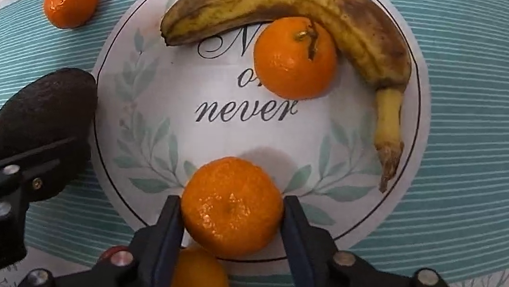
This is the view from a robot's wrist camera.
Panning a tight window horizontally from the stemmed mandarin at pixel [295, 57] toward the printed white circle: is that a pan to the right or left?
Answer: left
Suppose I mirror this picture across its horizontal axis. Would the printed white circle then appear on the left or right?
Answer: left
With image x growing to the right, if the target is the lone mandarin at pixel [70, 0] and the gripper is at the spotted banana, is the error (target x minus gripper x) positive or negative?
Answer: negative
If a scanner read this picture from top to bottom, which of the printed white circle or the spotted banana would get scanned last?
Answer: the printed white circle
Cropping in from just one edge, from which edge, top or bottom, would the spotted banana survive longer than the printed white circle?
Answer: bottom
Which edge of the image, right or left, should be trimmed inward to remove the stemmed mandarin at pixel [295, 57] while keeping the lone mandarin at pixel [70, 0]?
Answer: right
